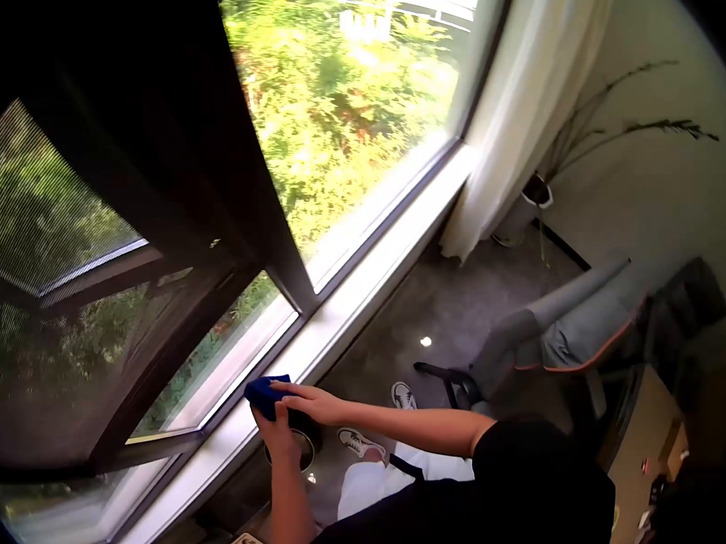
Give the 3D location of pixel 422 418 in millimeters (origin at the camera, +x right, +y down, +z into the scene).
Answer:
(101, 244, 412)

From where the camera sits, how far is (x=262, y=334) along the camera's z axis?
875 millimetres

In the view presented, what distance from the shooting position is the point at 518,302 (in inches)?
59.16

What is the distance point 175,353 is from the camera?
0.345 metres

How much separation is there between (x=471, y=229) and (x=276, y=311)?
0.993m

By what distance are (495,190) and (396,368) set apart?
3.323 ft

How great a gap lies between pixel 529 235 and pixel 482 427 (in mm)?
1639

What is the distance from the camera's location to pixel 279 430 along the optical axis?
1.371 ft

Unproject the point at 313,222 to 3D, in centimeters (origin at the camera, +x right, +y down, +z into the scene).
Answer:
(-101.8, -102.9, 572.4)

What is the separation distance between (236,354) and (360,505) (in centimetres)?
63.2

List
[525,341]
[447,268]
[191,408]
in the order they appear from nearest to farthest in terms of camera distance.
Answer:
[525,341], [191,408], [447,268]

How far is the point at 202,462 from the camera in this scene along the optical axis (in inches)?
27.50

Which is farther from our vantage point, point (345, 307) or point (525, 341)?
point (345, 307)

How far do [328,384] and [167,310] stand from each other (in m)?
1.156

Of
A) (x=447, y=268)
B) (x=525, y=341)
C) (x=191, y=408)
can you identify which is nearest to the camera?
(x=525, y=341)

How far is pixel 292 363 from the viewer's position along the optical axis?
0.829 meters

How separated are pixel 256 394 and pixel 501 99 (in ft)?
3.909

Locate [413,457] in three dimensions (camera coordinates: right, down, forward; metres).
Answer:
(0.140, 0.492, 0.616)

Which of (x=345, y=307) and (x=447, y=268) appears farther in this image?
(x=447, y=268)

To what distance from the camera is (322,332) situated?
2.879ft

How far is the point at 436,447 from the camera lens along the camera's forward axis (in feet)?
1.305

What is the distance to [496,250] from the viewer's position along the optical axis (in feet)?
5.528
